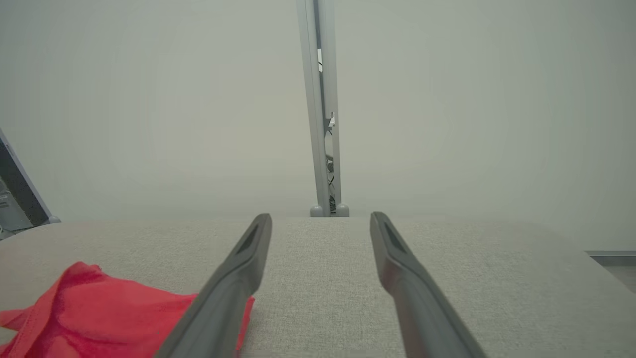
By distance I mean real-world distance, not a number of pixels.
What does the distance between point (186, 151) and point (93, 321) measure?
586mm

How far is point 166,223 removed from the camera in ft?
1.543

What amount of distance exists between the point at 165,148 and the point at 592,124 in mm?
1087

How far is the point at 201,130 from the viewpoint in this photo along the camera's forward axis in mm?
669

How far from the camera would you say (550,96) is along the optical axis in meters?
0.527

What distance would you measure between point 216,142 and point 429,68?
0.565m

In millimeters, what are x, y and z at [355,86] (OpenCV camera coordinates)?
(91, -266, 588)

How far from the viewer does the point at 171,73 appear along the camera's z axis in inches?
24.01

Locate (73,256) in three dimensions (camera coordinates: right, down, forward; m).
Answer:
(-0.385, 0.093, 0.374)

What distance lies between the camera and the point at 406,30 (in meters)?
0.520

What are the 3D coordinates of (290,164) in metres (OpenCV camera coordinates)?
(-0.076, -0.094, 0.689)

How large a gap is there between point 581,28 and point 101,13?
1066 millimetres

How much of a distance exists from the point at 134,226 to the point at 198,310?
0.509 metres

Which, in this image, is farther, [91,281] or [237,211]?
[237,211]

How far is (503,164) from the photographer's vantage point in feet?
2.000

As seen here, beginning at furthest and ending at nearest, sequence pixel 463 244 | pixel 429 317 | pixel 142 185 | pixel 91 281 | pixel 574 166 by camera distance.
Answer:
pixel 142 185 > pixel 574 166 > pixel 463 244 > pixel 91 281 > pixel 429 317

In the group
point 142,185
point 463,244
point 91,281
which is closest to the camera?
point 91,281

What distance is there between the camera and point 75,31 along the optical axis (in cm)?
57.7

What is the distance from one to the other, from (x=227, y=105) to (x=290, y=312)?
0.562 metres

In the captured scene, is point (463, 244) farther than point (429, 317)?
Yes

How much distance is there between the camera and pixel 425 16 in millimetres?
503

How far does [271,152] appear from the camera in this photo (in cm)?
67.9

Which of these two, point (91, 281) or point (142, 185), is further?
point (142, 185)
